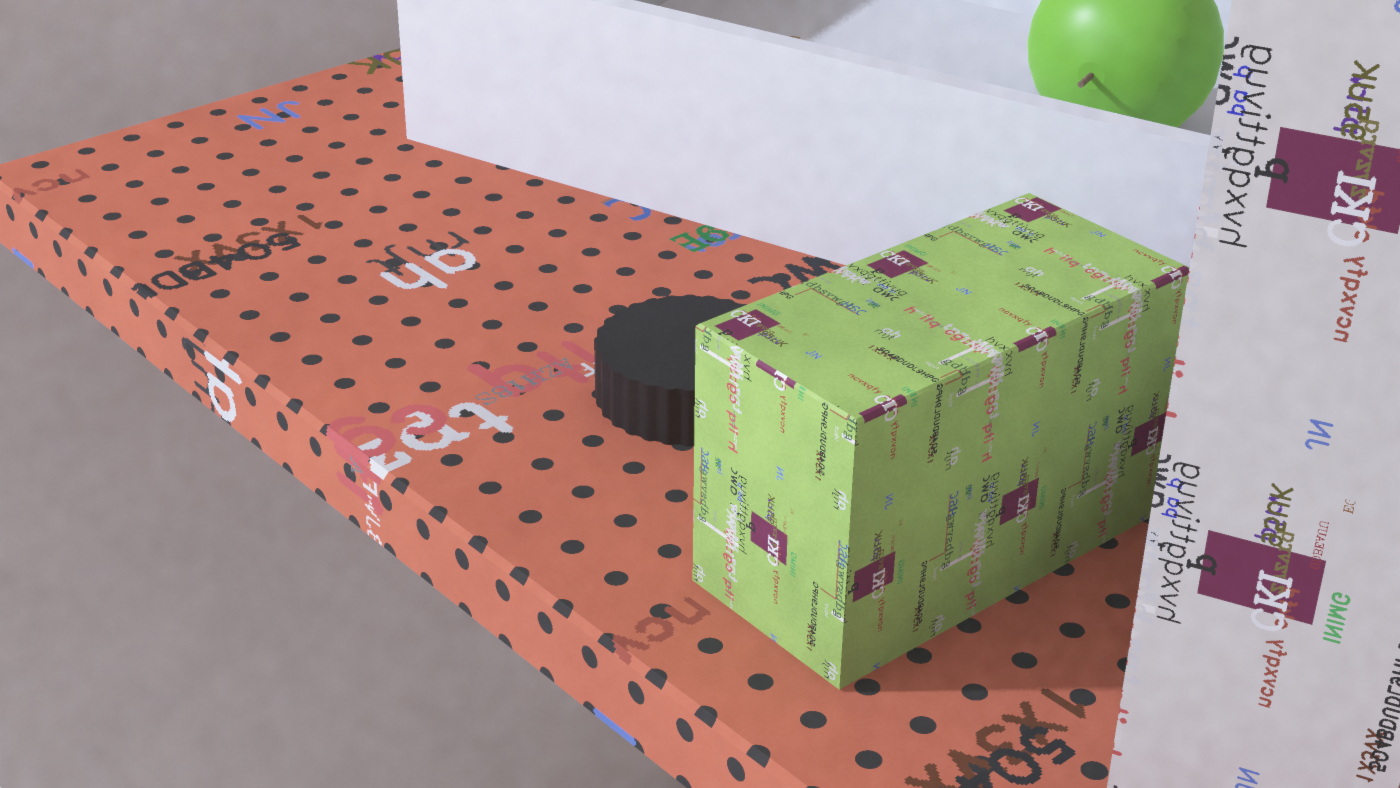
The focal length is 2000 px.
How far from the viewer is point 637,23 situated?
698mm

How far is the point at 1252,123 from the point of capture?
1.175 ft

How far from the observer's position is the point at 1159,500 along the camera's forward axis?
404 millimetres

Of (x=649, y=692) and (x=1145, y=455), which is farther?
(x=1145, y=455)

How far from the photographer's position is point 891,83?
654mm

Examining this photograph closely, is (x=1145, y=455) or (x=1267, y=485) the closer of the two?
(x=1267, y=485)

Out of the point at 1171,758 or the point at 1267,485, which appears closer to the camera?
the point at 1267,485

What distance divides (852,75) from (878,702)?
24.4 centimetres

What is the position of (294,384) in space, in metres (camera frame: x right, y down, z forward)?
(-0.127, -0.003, 0.625)

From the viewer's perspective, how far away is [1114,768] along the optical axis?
0.442 metres

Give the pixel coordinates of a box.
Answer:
[929,429]

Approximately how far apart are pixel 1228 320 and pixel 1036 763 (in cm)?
14.6

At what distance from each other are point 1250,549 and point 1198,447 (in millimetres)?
25

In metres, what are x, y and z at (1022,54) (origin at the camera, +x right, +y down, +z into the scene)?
(0.138, -0.146, 0.857)

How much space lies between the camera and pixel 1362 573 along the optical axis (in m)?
0.392

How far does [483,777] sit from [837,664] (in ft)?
2.677

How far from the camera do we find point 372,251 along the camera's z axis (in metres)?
0.701

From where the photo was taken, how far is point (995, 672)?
0.509m
